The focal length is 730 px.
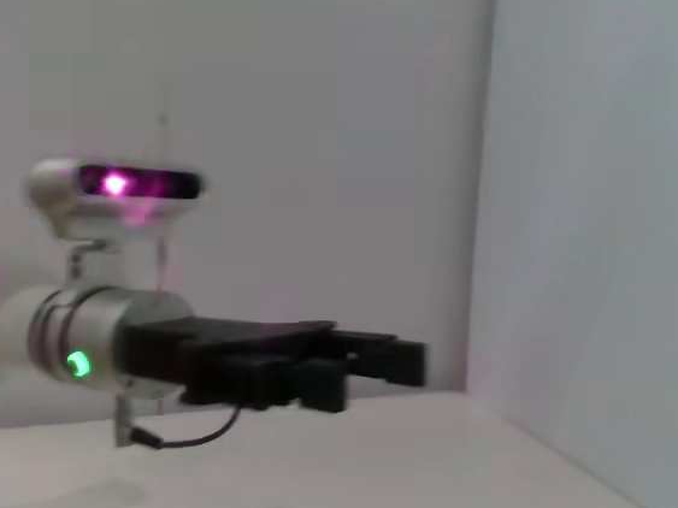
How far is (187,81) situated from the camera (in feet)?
2.470

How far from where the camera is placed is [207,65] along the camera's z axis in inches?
29.79

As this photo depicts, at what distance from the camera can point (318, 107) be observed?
0.796 meters

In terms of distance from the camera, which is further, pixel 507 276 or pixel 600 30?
pixel 507 276

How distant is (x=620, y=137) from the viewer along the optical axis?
63.8 cm

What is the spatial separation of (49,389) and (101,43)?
0.356 metres

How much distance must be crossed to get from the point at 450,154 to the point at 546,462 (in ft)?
1.166

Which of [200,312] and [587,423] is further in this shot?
[200,312]

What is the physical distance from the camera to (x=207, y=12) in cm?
74.9

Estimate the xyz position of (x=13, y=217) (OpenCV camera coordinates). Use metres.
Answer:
(-0.320, -0.036, 0.727)

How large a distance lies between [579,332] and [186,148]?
434mm

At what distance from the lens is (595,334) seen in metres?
0.666

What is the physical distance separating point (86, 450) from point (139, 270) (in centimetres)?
18.8

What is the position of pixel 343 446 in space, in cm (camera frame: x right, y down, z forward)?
(0.5, 19.5, 73.6)

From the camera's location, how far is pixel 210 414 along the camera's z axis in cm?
80.3

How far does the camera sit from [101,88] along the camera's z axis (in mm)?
731

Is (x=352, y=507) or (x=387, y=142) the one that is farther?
(x=387, y=142)

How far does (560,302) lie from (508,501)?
0.653 feet

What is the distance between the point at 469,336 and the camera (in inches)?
35.16

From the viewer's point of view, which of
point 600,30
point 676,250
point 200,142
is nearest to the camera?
point 676,250

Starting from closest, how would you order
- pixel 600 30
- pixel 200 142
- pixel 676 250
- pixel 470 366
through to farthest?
pixel 676 250
pixel 600 30
pixel 200 142
pixel 470 366

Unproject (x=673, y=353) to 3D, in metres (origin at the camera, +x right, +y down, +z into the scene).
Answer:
(0.264, 0.079, 0.577)

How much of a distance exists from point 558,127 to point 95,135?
1.504 ft
